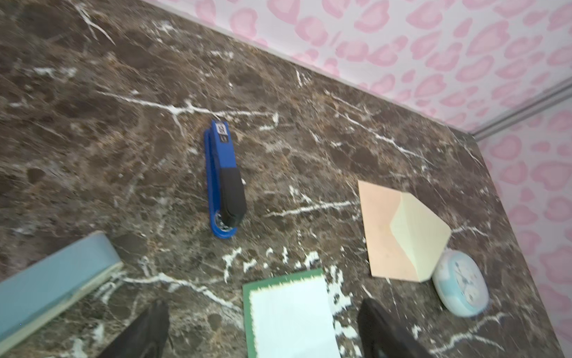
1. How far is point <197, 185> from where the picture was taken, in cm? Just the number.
31.2
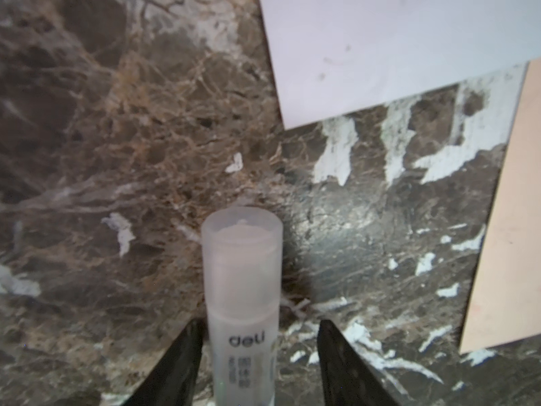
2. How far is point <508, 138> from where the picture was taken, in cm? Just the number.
9.4
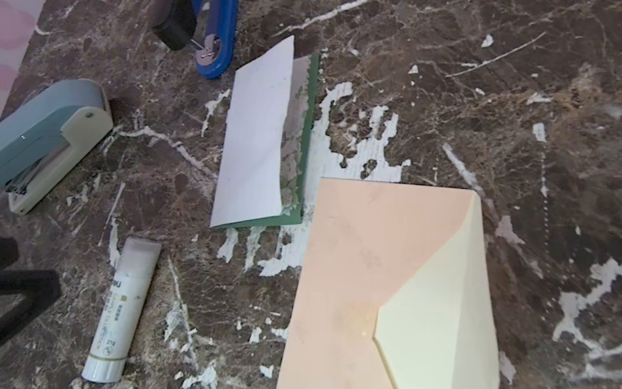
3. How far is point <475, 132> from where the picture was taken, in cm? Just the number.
25.3
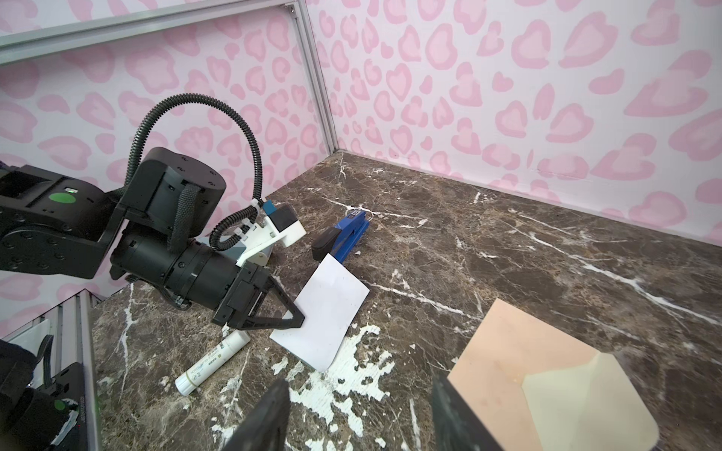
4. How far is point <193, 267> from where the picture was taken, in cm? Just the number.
26.2
